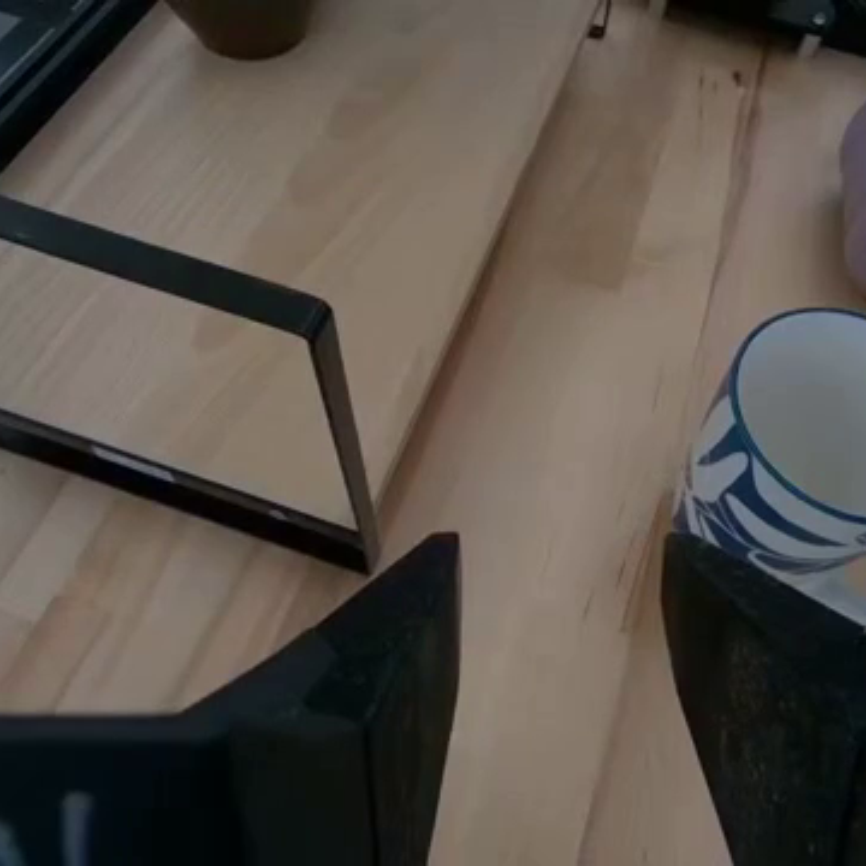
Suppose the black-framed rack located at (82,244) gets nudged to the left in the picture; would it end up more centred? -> No.
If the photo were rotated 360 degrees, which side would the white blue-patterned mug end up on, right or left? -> Right.
